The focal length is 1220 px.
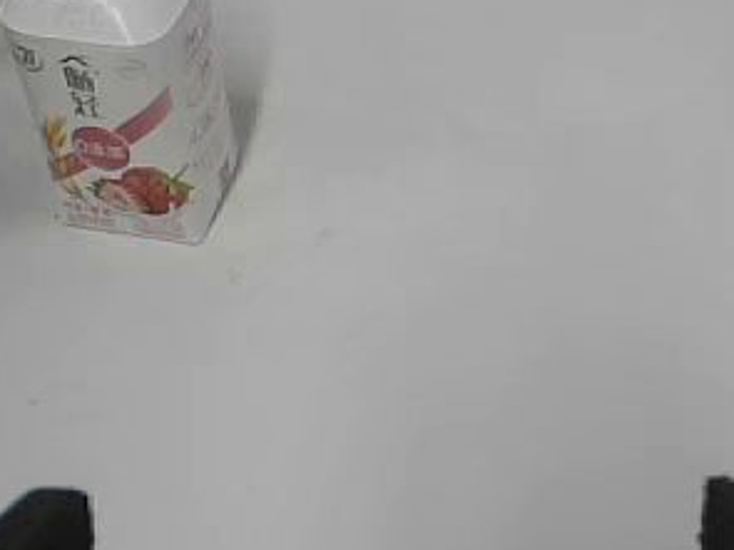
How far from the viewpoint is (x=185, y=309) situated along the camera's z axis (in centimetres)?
43.8

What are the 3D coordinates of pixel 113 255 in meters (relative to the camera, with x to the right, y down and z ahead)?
(-0.093, -0.007, 0.455)

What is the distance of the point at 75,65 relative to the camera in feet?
1.259

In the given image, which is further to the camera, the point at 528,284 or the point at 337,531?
the point at 528,284

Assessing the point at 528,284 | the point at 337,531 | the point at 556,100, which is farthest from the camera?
the point at 556,100

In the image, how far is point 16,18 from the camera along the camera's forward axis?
0.381 meters

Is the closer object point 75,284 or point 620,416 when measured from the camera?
point 620,416

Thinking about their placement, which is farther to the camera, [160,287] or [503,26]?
[503,26]

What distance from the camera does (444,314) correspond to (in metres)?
0.429

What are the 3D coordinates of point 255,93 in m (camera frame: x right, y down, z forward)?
(-0.046, -0.074, 0.503)

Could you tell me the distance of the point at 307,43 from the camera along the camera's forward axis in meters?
0.519

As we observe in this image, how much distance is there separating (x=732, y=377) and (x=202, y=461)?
0.179 meters

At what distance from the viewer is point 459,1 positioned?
0.529 meters

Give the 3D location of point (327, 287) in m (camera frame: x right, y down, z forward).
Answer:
(-0.014, 0.005, 0.440)

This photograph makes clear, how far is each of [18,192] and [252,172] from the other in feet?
0.294

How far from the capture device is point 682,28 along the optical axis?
0.510 m

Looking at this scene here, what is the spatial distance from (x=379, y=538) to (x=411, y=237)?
12.2 cm

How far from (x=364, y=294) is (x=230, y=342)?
5.0 centimetres

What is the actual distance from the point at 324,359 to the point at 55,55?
0.131 m

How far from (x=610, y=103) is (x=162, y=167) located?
18.3 centimetres

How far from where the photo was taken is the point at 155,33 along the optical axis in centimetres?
37.9

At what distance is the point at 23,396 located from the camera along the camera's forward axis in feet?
1.378

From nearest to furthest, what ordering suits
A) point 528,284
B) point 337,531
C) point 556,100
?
point 337,531, point 528,284, point 556,100
